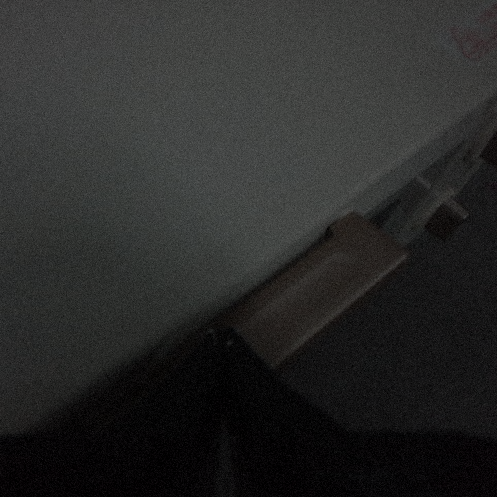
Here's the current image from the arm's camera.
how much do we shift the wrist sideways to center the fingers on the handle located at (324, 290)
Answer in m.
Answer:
0.035 m right
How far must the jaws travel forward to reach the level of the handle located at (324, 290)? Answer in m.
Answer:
approximately 0.043 m
